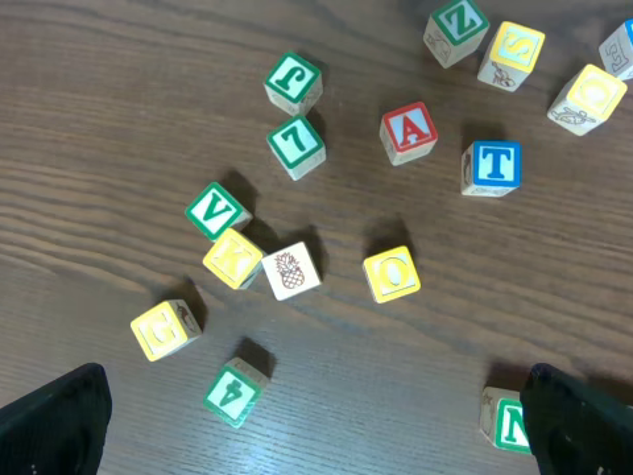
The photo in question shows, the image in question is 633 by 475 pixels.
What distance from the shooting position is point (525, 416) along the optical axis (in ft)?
0.30

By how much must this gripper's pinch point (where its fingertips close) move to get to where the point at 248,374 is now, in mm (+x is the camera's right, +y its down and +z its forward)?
(-43, 57, 188)

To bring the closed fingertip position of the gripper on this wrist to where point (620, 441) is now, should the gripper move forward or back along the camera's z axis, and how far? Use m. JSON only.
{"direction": "back", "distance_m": 0.031}

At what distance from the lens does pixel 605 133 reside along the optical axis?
30.7 cm

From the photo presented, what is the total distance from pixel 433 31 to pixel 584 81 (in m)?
0.11

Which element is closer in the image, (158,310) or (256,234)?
(158,310)

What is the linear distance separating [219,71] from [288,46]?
0.186 feet

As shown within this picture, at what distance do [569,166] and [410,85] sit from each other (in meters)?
0.13

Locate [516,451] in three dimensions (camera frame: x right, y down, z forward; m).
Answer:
(0.121, 0.130, 0.260)

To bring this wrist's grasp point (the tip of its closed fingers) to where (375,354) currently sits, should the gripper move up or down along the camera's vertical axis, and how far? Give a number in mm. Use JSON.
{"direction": "down", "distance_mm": 47}

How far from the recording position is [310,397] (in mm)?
298

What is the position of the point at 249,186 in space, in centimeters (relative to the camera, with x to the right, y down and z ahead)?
(-5.0, -3.8, 31.9)

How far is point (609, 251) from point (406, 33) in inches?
8.46

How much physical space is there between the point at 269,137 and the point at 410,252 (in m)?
0.13

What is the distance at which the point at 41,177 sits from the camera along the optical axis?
33.2 centimetres

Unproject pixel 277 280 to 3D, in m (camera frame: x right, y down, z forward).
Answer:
(-0.025, 0.028, 0.279)

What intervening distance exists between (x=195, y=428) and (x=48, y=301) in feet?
0.48

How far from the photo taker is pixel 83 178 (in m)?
0.33

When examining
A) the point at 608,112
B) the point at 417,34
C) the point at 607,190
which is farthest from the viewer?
the point at 417,34

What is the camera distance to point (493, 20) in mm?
323

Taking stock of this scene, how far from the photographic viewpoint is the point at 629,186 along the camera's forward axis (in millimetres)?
302

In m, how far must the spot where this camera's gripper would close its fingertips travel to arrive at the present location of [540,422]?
0.05

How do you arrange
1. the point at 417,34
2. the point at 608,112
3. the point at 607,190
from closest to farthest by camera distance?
the point at 608,112 < the point at 607,190 < the point at 417,34

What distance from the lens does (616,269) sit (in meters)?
0.30

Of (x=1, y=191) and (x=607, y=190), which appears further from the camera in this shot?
(x=1, y=191)

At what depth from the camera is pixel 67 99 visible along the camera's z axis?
1.110ft
